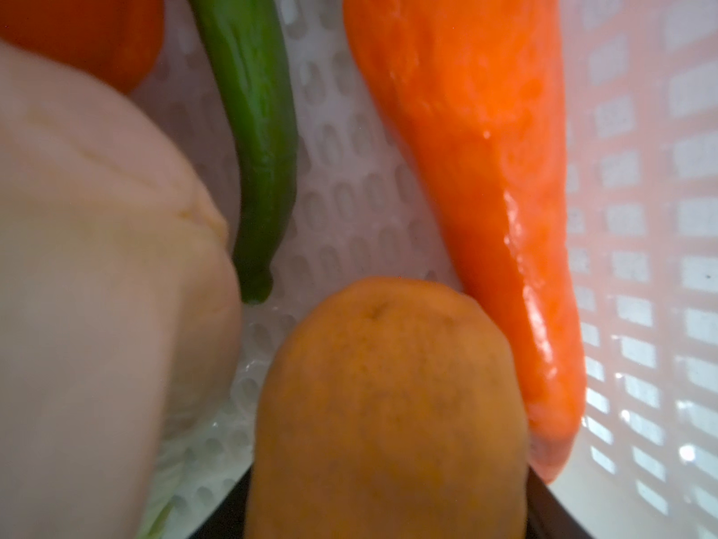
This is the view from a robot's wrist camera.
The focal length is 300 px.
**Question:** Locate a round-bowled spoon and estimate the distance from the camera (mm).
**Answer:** There isn't a round-bowled spoon in this view.

